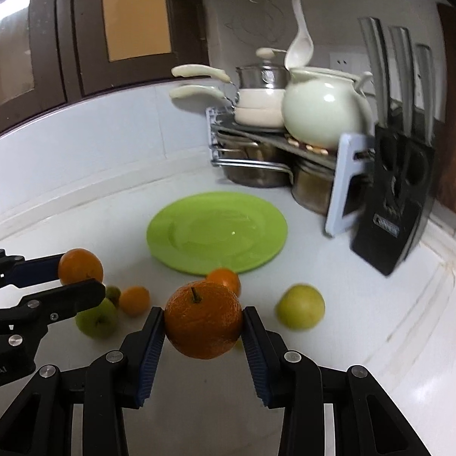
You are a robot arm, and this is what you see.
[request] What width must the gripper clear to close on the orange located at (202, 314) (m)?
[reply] 0.037m
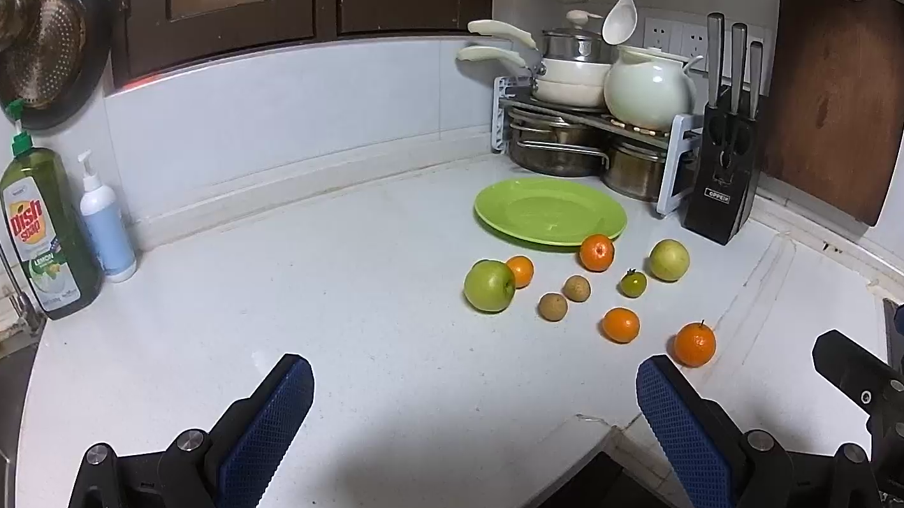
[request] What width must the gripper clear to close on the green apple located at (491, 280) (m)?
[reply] 0.049m
